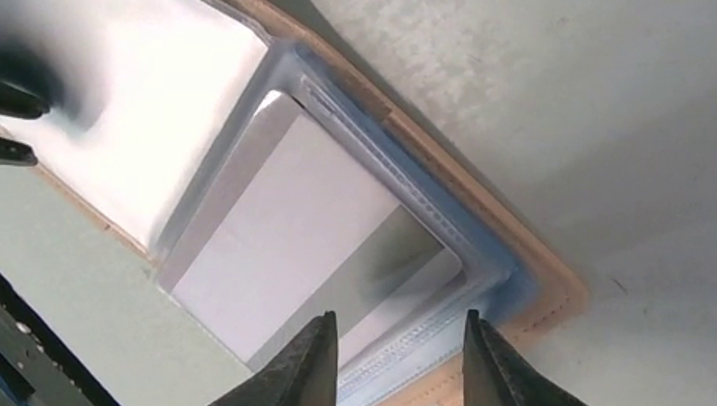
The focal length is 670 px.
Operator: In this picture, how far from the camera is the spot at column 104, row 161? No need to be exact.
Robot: 185 mm
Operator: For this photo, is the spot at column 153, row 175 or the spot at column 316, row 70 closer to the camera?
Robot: the spot at column 316, row 70
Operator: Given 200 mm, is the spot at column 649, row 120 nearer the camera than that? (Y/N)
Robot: Y
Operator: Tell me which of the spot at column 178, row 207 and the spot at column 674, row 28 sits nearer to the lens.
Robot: the spot at column 674, row 28
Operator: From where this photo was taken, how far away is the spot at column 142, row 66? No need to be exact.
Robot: 159 mm
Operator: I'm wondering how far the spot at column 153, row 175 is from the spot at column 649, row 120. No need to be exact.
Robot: 121 mm
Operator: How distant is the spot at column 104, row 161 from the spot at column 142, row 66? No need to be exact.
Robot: 37 mm
